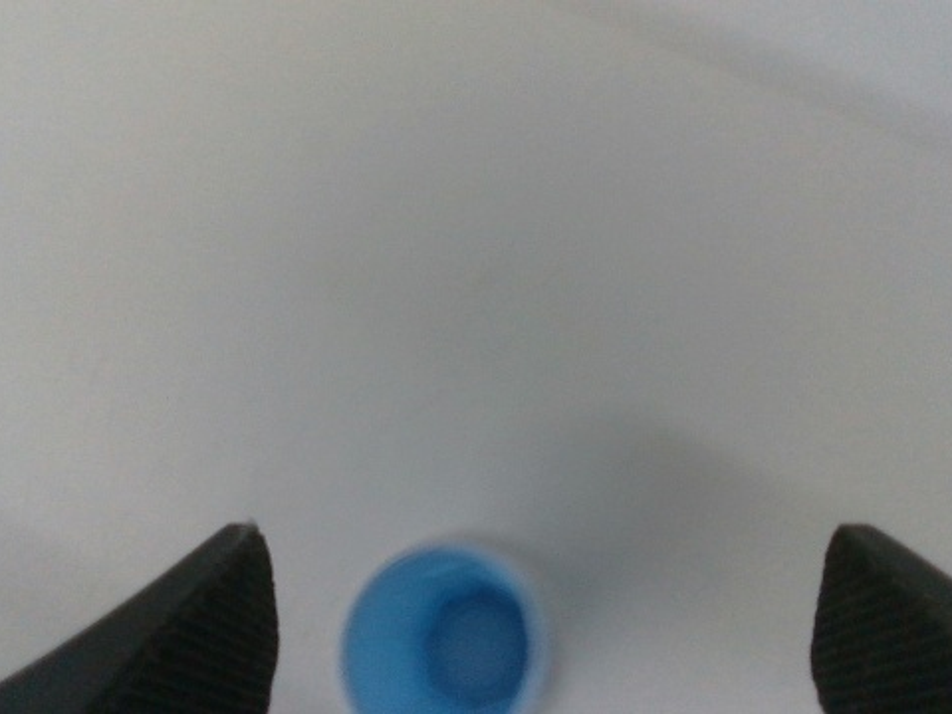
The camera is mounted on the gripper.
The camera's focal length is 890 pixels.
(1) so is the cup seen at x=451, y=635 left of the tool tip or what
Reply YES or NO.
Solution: YES
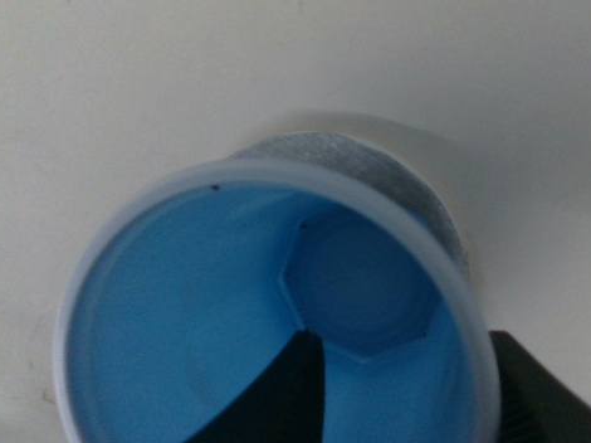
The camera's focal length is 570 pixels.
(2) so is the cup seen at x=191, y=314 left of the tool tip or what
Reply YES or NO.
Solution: YES
